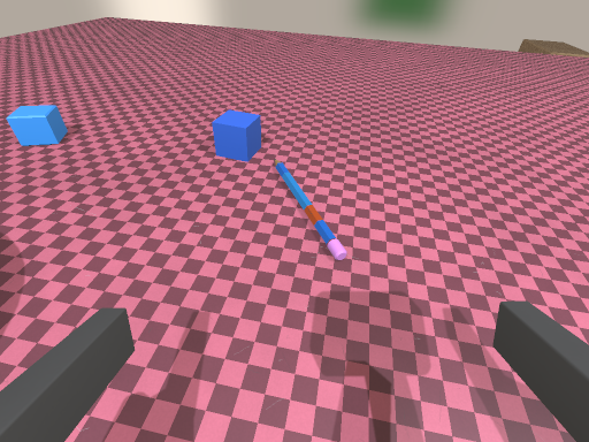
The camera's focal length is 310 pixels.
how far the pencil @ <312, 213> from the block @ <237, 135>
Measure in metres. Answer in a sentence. The distance is about 0.090 meters.
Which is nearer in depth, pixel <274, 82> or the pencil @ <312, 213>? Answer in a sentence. The nearer one is the pencil @ <312, 213>.
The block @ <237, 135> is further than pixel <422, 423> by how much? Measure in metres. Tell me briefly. By about 0.120 meters.
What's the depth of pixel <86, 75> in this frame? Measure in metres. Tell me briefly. About 0.385 meters from the camera.
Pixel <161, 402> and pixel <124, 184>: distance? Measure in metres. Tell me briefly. approx 0.149 meters
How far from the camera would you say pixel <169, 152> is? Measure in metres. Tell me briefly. Somewhere near 0.245 meters.
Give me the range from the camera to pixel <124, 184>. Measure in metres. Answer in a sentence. It's 0.208 meters away.
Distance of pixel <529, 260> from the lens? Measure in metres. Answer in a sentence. The camera is 0.170 meters from pixel <529, 260>.
